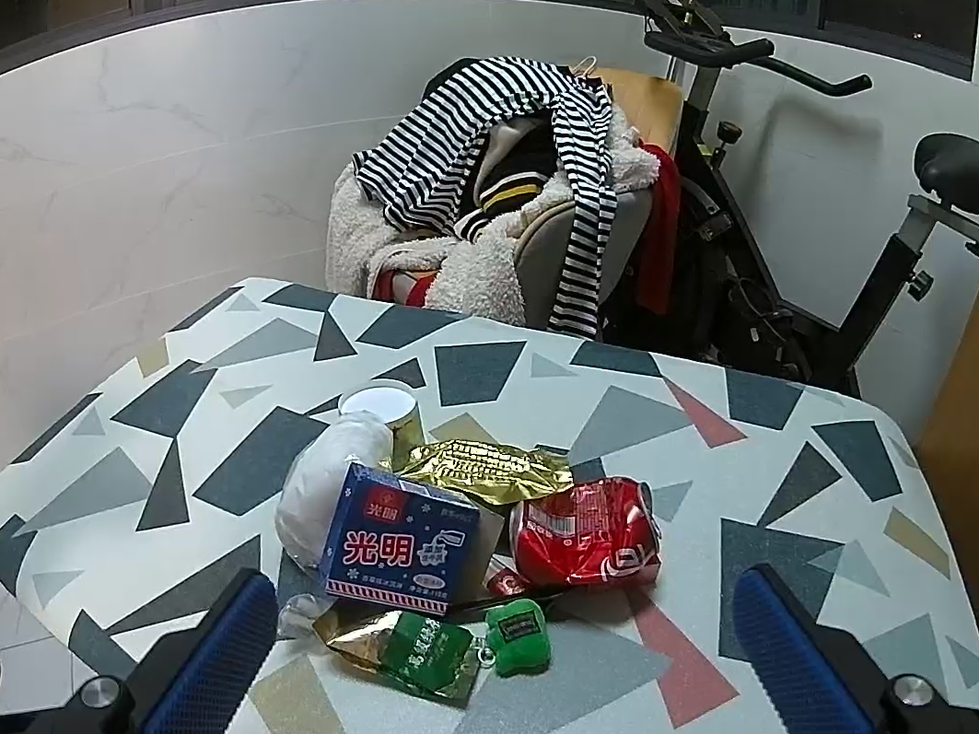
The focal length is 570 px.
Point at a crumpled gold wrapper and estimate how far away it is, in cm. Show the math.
Position in the image: (484, 467)
Edge pixels: (404, 462), (570, 487)
Span in pixels = sqrt((570 - 404)**2 + (487 - 462)**2) = 168 px
Actual span ~ 13.0 cm
Depth = focal length * actual span / span in pixels = 570 * 13.0 / 168 = 44.1 cm
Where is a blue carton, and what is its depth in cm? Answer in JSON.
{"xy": [406, 550], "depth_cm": 34.4}
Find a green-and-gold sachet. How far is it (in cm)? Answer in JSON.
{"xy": [415, 651], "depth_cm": 33.3}
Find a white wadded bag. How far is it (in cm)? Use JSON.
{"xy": [323, 490], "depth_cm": 37.5}
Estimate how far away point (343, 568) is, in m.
0.330
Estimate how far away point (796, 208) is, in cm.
121.3
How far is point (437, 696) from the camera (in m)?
0.327
